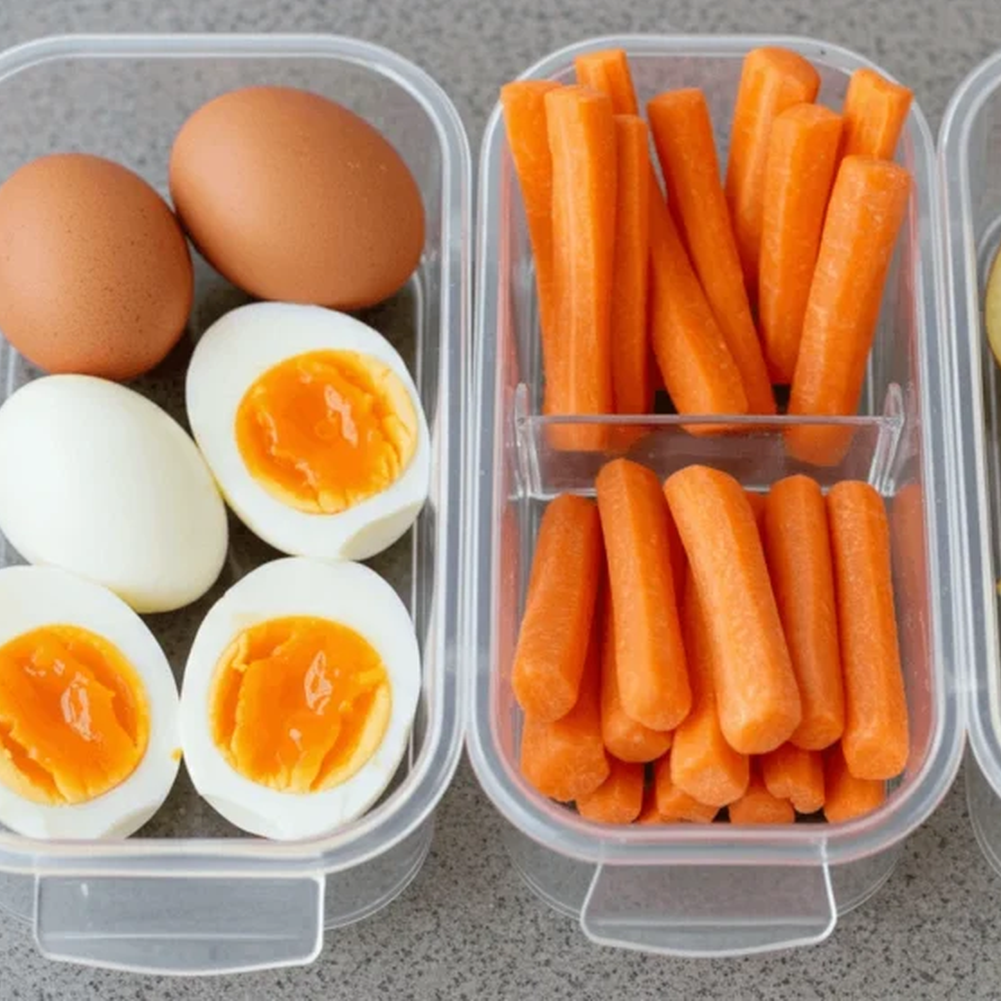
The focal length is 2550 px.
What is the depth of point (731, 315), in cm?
53.1
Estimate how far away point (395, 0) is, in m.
0.59
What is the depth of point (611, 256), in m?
0.51
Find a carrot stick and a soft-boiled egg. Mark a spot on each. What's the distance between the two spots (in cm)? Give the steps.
Carrot stick: at (584, 256), depth: about 50.9 cm
Soft-boiled egg: at (299, 697), depth: about 50.2 cm
Difference in the image plane: about 10.4 cm
Depth difference = 50.9 - 50.2 = 0.7 cm
Total distance = sqrt(difference in the image plane^2 + depth difference^2) = sqrt(10.4^2 + 0.7^2) = 10.4 cm
